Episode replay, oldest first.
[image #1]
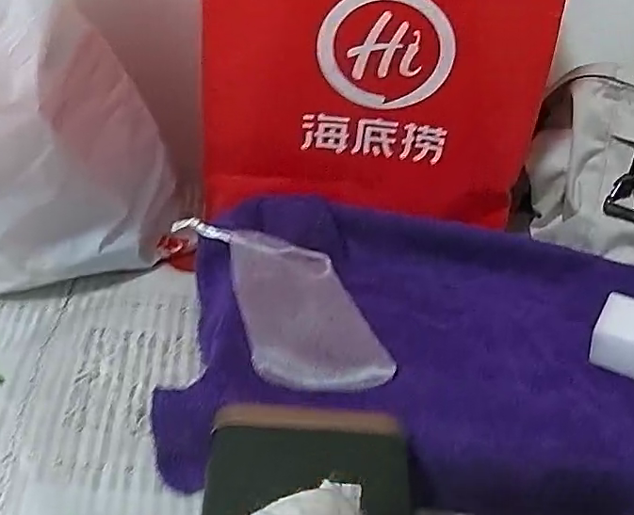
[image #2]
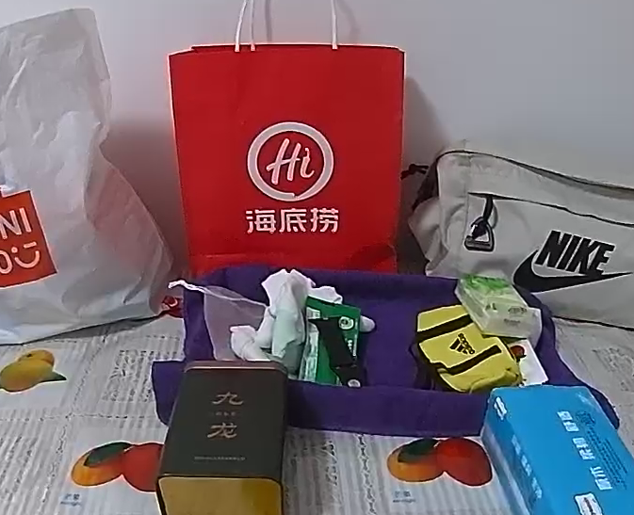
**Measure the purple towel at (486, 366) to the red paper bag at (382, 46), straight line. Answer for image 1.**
around 21.0 cm

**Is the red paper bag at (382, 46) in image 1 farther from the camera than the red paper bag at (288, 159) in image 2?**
nope

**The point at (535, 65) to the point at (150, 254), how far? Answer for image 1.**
around 28.7 cm

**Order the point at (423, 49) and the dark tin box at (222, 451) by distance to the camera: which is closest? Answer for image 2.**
the dark tin box at (222, 451)

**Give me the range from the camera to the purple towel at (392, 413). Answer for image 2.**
around 43.8 cm

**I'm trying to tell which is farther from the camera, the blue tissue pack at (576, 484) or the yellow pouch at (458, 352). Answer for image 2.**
the yellow pouch

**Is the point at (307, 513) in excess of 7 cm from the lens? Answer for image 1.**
yep

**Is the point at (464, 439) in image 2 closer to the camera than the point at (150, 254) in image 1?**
nope

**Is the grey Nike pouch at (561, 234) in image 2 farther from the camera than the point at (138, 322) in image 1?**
yep

